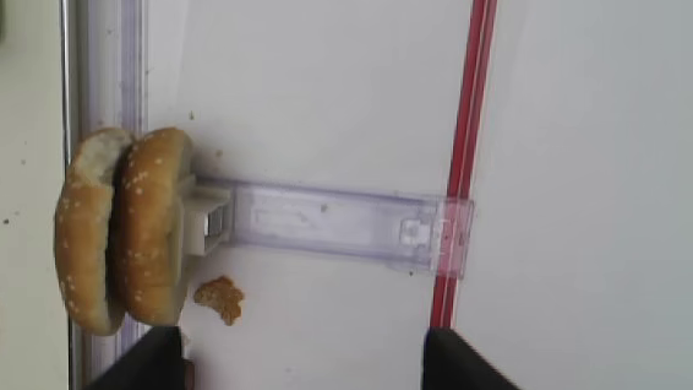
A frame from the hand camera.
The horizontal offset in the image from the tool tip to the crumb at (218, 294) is 0.044 metres left.
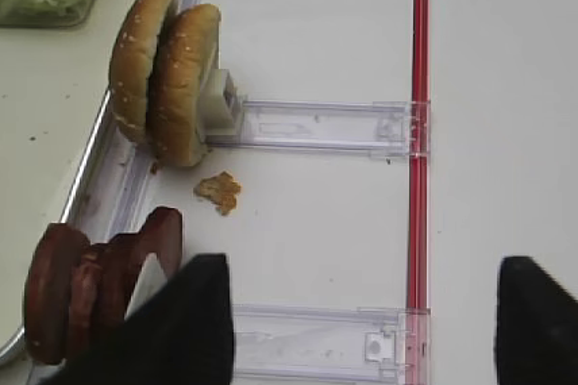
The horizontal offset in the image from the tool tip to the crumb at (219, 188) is 0.082 metres left.
